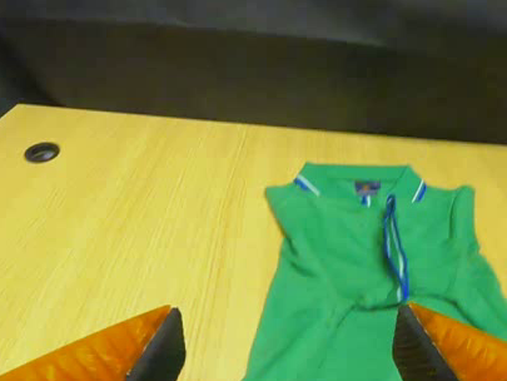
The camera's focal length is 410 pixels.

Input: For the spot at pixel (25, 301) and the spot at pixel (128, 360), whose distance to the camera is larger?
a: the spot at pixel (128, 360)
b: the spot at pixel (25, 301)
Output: b
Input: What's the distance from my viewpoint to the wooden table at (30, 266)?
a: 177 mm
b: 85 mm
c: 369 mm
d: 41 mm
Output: c
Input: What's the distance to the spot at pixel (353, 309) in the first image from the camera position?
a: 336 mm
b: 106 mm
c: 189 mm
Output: a
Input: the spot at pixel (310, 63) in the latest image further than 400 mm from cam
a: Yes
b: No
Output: a
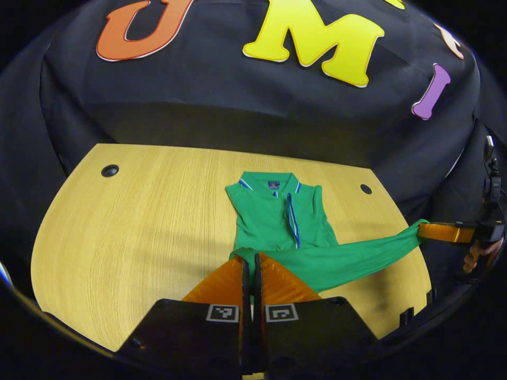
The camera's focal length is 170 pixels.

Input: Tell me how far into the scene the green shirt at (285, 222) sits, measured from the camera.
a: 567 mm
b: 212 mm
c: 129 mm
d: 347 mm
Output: d
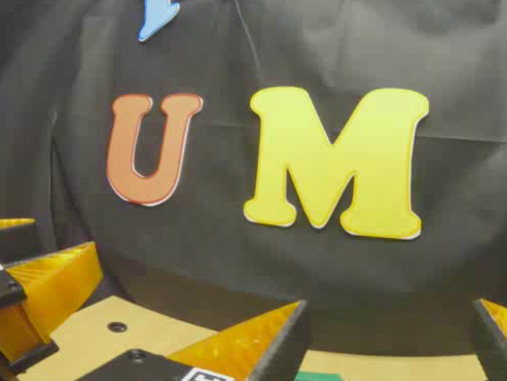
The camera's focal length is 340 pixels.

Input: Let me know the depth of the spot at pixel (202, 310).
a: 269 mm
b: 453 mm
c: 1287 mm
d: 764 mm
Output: d
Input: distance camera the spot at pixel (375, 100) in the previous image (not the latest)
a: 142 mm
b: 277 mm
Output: b
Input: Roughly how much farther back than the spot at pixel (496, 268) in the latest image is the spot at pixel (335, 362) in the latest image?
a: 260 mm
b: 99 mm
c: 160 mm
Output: c
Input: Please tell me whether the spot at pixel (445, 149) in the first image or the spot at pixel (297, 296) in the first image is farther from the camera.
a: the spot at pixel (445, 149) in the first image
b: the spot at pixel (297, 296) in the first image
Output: a
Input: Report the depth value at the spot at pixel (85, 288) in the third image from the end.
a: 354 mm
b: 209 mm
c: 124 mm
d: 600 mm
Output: a
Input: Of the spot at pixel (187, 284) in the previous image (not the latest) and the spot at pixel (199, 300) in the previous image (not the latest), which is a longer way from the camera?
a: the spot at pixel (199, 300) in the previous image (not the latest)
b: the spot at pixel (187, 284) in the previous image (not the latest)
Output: b
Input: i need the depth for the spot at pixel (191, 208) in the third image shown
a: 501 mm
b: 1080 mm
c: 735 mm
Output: c
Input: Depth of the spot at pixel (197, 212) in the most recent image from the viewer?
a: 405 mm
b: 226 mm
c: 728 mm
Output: c
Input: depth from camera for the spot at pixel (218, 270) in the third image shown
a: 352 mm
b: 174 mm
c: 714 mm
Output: c
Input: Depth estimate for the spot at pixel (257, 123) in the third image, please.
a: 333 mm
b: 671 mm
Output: b
